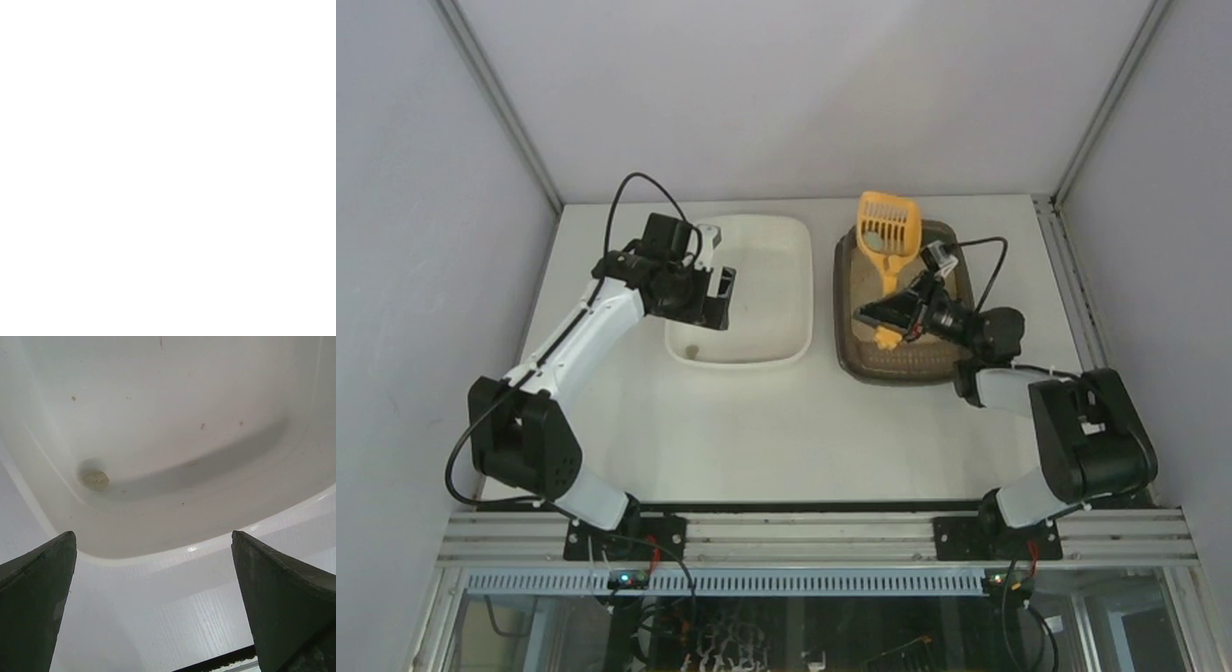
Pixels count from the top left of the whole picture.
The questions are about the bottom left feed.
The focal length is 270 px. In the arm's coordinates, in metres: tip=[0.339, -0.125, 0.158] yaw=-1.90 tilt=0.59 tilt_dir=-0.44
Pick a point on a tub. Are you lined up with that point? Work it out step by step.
Tub: pixel (212, 420)
Spot straight below the gripper: (145, 483)
Offset right in the picture ~ 0.066 m
Offset up in the picture ~ 0.063 m
Picture right, in the arm's axes = (cos(yaw), sin(yaw)) = (cos(-1.90), sin(-1.90)) = (-0.323, -0.946)
Picture up, in the arm's axes = (-sin(yaw), cos(yaw)) = (0.946, -0.323)
Move = offset right * picture right + offset up * picture up = 0.066 * (-0.323, -0.946) + 0.063 * (0.946, -0.323) = (0.038, -0.083) m
Goal = tip + move = (0.339, -0.125) + (0.038, -0.083) = (0.377, -0.208) m
Distance to move = sqrt(0.038**2 + (-0.083)**2) = 0.091 m
Lined up (within 0.02 m)? 0.091 >= 0.02, so no
